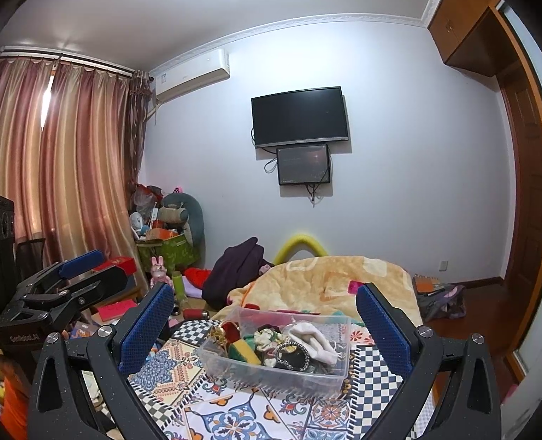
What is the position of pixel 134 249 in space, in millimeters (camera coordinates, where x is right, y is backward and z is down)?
(-1221, -1668, 260)

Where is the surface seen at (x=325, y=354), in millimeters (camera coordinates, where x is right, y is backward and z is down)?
(89, -294, 214)

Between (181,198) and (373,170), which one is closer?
(373,170)

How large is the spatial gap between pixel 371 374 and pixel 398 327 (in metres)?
0.347

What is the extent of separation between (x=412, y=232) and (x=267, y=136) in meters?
1.372

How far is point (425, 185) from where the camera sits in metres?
1.377

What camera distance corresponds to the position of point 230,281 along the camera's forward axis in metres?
1.010

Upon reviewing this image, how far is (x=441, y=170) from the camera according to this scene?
1308mm

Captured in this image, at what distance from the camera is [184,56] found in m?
1.712

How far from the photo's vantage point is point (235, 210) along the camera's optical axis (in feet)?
6.168

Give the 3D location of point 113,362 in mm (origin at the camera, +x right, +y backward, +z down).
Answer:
(-55, -49, 50)

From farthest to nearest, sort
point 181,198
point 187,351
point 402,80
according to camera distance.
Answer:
point 181,198 → point 402,80 → point 187,351

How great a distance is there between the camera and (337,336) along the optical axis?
15.52 inches

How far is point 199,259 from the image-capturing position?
2040 mm

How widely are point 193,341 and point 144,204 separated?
186.4cm

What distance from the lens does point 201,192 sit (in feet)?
6.380

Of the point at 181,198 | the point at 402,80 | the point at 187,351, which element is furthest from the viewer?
the point at 181,198

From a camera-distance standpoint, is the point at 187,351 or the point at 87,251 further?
the point at 87,251

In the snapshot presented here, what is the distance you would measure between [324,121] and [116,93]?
6.772ft

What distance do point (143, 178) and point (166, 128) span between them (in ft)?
2.001

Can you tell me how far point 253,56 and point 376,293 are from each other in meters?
2.125

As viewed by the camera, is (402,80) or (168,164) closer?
(402,80)

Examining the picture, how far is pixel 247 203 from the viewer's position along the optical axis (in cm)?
183.6
